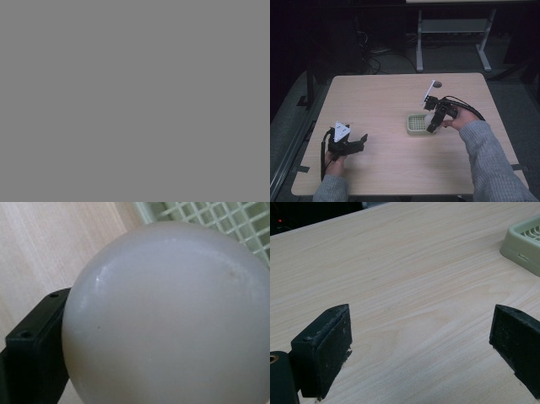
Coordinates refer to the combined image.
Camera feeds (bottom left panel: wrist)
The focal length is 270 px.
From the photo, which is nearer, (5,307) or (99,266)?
(99,266)

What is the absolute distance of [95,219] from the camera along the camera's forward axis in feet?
0.612

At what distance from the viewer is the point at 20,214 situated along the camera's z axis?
0.190 meters

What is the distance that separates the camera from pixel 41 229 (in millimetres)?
191

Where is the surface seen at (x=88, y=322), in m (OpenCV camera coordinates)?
(-0.012, 0.005, 0.072)

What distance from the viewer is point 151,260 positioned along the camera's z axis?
0.220ft

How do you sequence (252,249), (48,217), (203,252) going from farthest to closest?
(48,217)
(252,249)
(203,252)

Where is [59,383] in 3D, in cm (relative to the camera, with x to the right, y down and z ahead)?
(-2.2, 2.4, 8.1)

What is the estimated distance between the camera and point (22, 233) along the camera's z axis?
0.192 meters

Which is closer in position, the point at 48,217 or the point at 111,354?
the point at 111,354

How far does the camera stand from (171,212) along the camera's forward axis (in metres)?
0.167

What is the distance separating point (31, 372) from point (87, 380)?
0.016 meters

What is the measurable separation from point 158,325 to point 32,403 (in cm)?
3.9

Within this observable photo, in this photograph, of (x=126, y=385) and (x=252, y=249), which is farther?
(x=252, y=249)

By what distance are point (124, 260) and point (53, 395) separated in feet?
0.142

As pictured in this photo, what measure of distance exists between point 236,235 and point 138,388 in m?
0.131

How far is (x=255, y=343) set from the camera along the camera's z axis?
2.79 inches

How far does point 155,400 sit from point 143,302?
28mm

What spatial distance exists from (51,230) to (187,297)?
152 mm

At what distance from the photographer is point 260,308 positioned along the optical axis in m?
0.069

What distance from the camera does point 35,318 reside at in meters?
0.077

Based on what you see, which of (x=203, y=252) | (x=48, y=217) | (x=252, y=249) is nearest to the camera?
(x=203, y=252)

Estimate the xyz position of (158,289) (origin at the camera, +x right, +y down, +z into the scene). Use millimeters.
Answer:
(6, -4, 68)
